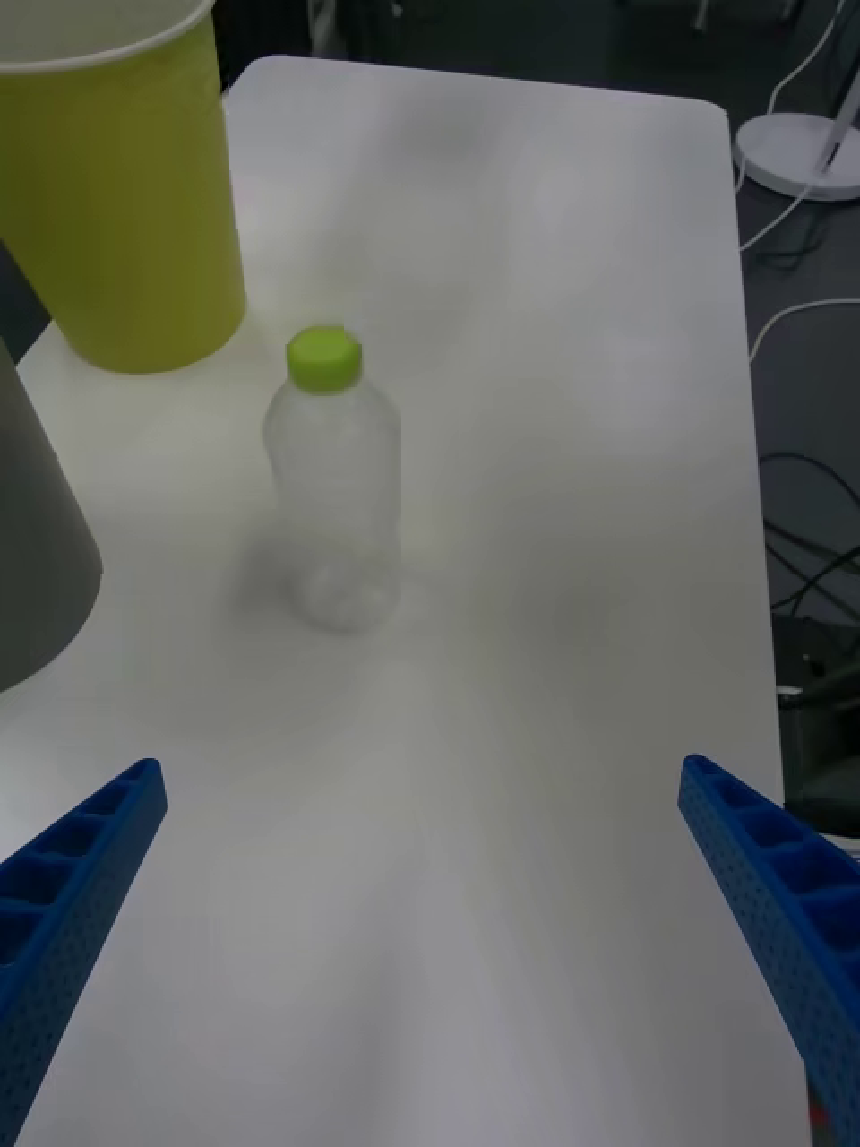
(1) To put the bottle at pixel column 334, row 486 where the green bin at pixel column 126, row 189 is, should it go right or left in the photo?
a. left
b. right
Solution: a.
(2) In the robot's view, is the bottle at pixel column 334, row 486 narrower than 3 centimeters?
a. Yes
b. No
Solution: b.
(3) To get the green bin at pixel column 126, row 189 to the bottle at pixel column 334, row 486, which way does it have to go in the frame: down or up?
a. down
b. up
Solution: a.
